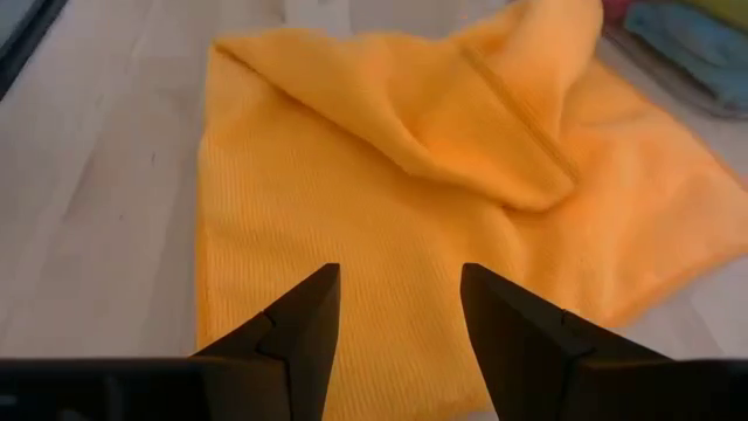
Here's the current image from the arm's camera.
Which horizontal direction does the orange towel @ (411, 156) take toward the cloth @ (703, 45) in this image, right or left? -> right
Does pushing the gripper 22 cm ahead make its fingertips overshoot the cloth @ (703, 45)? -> Yes.
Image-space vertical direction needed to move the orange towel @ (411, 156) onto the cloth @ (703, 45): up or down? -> up
